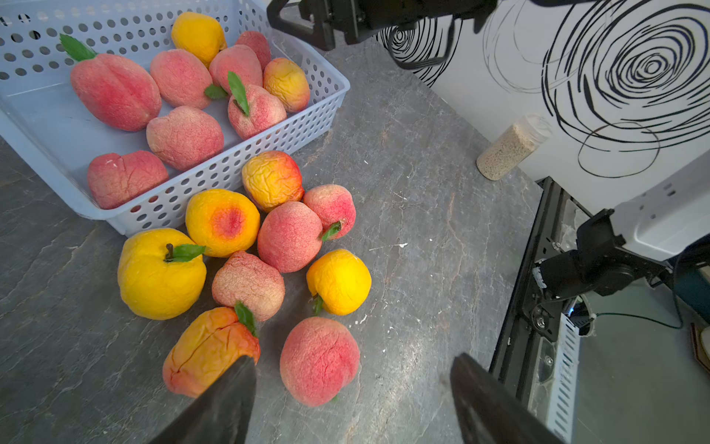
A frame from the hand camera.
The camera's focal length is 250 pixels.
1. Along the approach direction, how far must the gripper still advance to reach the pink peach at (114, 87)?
23.5 centimetres
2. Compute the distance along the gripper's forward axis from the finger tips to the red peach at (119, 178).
16.3 centimetres
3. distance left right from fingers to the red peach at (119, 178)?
Left 21.8 centimetres
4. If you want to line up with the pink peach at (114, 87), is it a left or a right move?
Left
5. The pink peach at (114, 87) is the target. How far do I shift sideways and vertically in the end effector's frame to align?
Left 25.3 centimetres, up 9.1 centimetres
